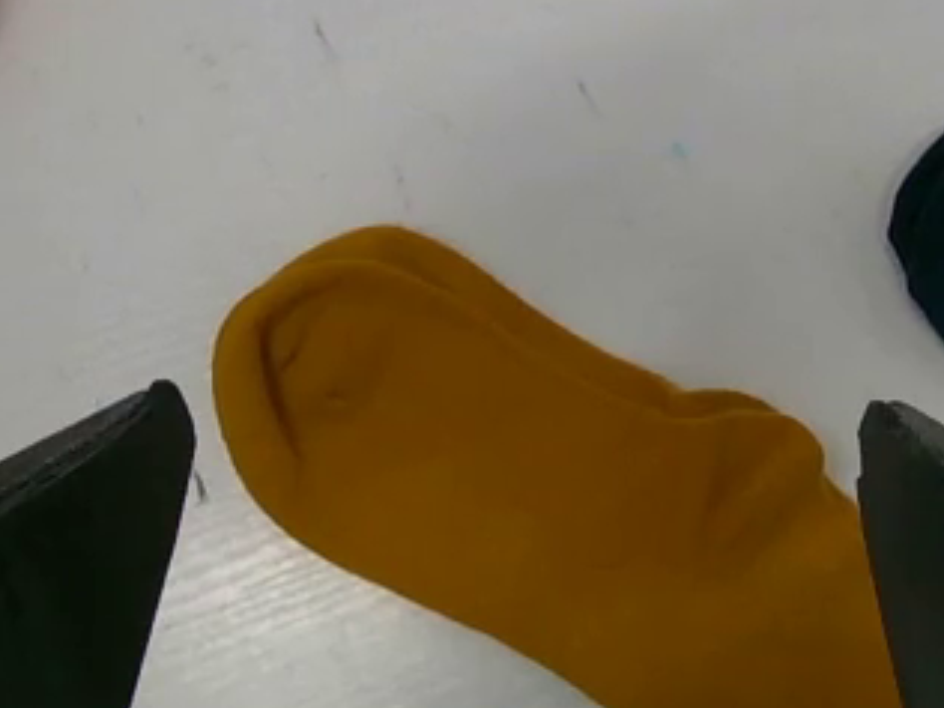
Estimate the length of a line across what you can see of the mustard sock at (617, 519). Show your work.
Actual size ≈ 8.9 cm
Endpoints: (525, 653), (706, 393)
Apparent size = √((706 − 525)² + (653 − 393)²) = 317 px
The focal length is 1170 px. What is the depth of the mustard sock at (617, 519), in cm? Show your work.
Depth = focal length × actual size ÷ apparent size = 1170 × 8.9 ÷ 317 = 32.8 cm
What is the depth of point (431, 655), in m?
0.33
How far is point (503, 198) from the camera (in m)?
0.36
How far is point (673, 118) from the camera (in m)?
0.37
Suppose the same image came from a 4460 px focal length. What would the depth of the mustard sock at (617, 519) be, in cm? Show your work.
Depth = focal length × actual size ÷ apparent size = 4460 × 8.9 ÷ 317 = 125.2 cm
